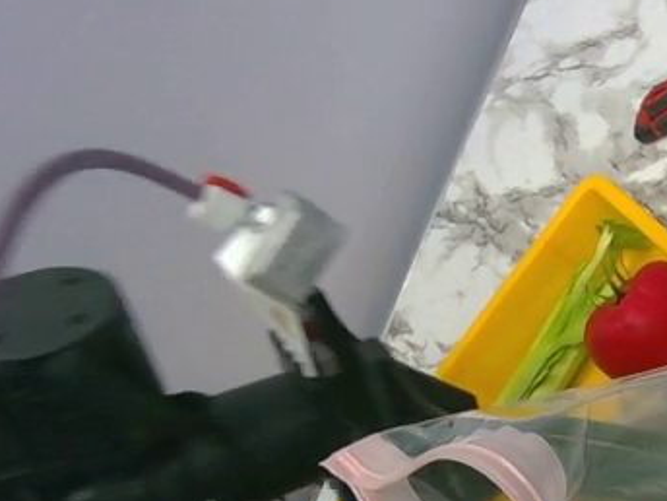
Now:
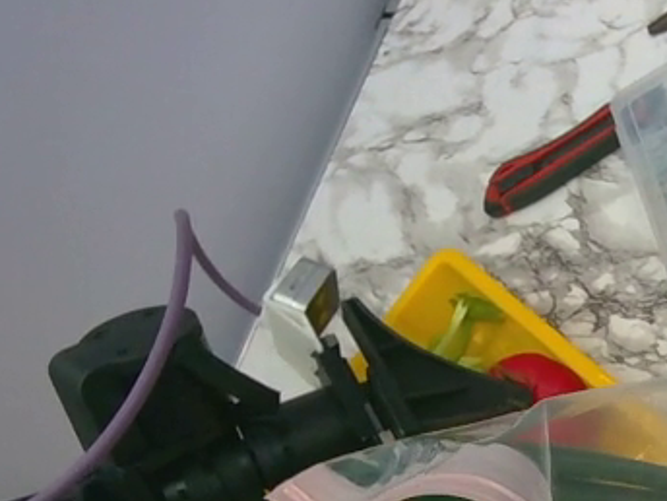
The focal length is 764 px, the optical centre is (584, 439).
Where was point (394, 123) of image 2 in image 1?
[550, 51]
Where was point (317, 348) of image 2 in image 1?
moved
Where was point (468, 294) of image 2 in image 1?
[614, 221]
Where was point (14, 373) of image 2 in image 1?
[214, 296]
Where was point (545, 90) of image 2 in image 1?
out of view
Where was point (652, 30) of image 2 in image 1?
out of view
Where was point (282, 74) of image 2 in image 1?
[444, 7]
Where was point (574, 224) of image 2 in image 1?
out of view
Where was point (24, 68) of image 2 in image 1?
[221, 16]
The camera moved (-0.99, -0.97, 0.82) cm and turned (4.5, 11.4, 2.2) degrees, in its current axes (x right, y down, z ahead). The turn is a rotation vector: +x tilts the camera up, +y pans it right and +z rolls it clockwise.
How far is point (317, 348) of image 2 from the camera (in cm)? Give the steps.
Match in image 1: it moved, so can't triangulate
Estimated depth ~ 44.1 cm
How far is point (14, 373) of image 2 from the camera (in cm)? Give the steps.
Match in image 1: (214, 296)
Lens distortion: too large to triangulate
Estimated depth ~ 60.1 cm
